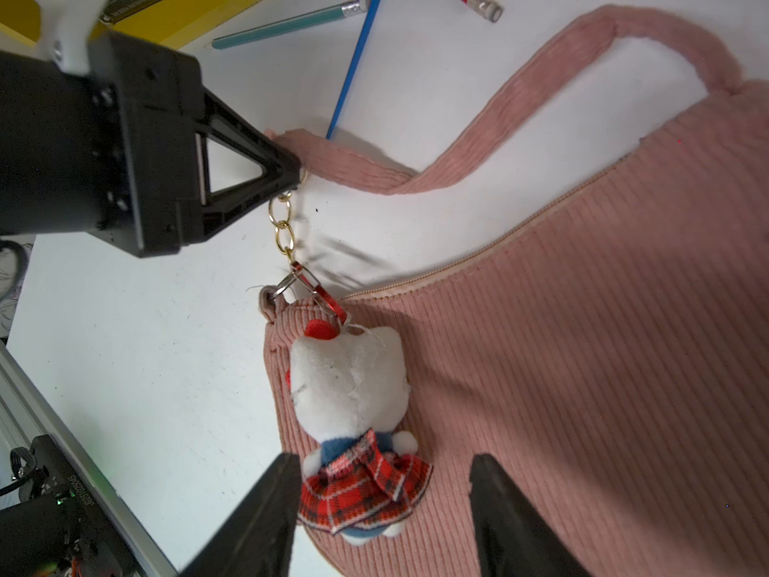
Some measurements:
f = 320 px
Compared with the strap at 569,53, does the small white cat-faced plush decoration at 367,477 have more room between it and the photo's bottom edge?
no
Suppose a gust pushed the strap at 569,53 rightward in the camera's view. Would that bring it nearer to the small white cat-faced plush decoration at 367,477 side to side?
no
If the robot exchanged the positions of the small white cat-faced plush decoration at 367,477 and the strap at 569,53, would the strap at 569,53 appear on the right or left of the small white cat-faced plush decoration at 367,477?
left
